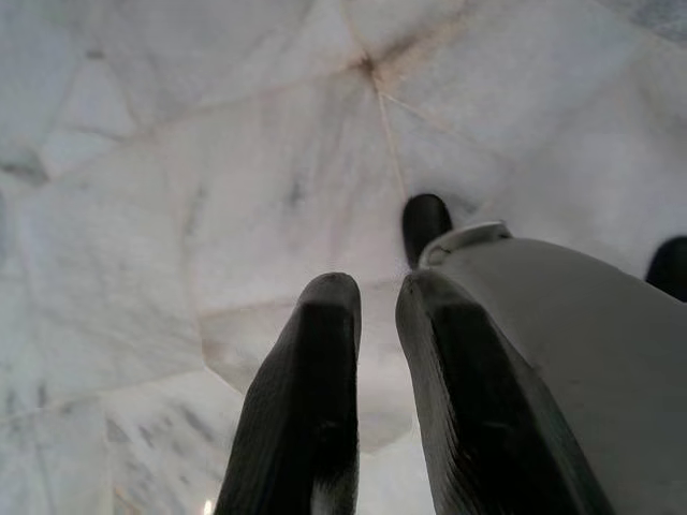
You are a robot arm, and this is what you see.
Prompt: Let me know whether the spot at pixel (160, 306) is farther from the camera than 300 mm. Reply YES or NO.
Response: YES.

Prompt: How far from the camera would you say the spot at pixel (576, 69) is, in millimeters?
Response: 591

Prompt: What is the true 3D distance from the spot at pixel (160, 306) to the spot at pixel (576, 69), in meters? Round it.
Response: 0.75

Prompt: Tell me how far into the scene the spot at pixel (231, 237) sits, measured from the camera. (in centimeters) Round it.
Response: 71

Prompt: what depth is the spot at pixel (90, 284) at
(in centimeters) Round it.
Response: 80

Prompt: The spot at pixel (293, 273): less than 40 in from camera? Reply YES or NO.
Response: YES.

